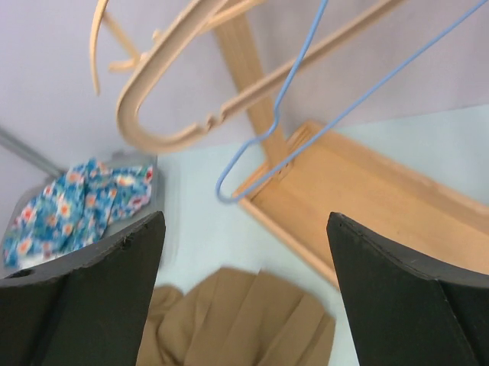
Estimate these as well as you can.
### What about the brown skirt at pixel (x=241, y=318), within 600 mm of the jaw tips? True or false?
true

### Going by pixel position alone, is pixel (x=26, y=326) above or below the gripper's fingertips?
below

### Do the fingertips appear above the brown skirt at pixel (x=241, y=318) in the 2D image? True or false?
true

